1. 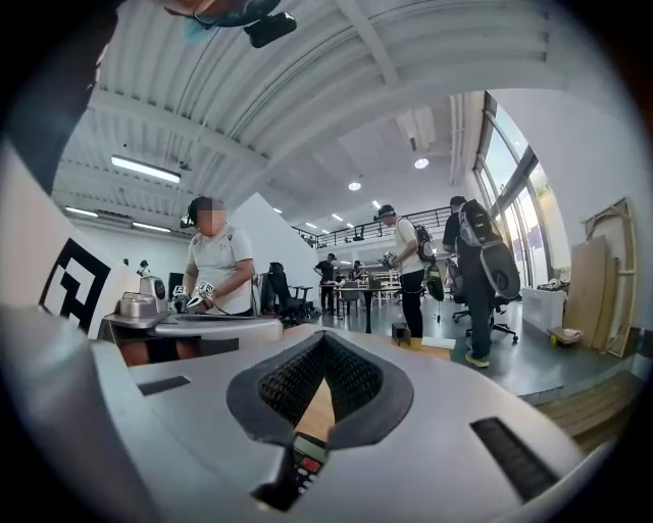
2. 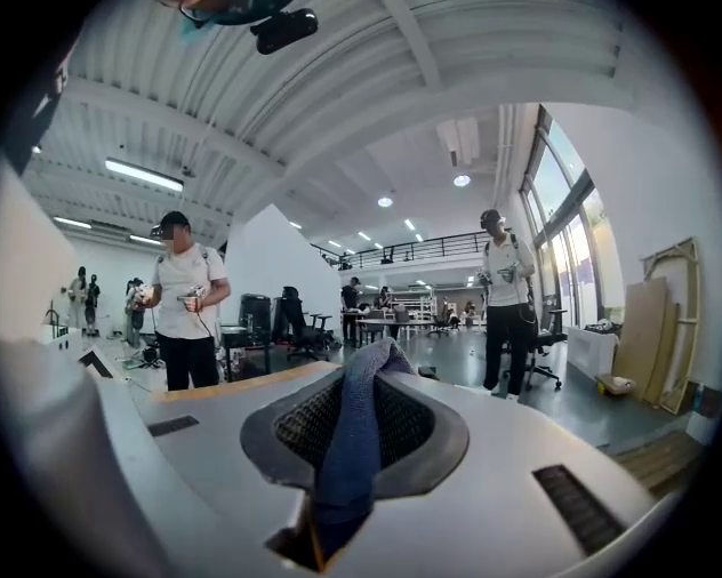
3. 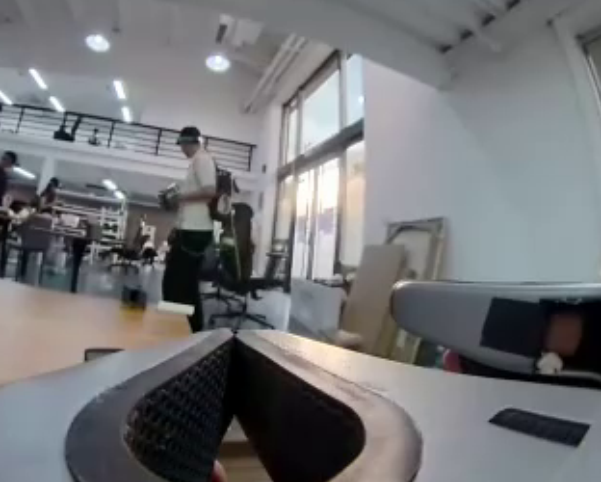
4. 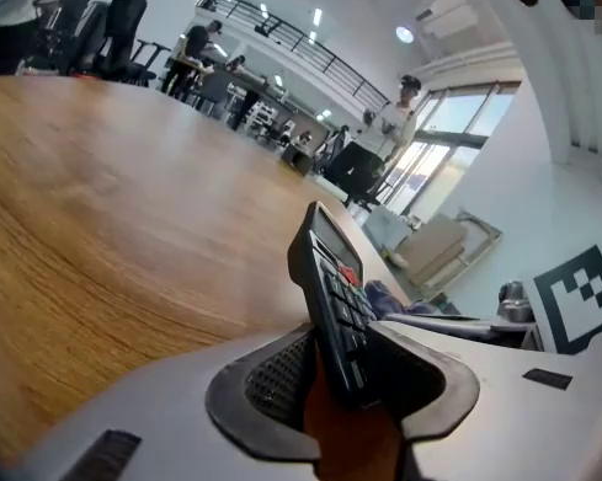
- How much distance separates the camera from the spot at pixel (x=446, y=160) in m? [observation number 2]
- Maybe 4.14 metres.
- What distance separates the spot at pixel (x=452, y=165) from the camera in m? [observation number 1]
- 3.88 metres from the camera.
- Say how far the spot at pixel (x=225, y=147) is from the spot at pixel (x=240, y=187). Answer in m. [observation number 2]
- The distance is about 0.98 metres.
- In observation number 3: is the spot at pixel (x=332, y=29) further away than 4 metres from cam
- No.
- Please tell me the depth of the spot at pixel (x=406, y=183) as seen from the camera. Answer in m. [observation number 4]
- Close to 3.61 metres.
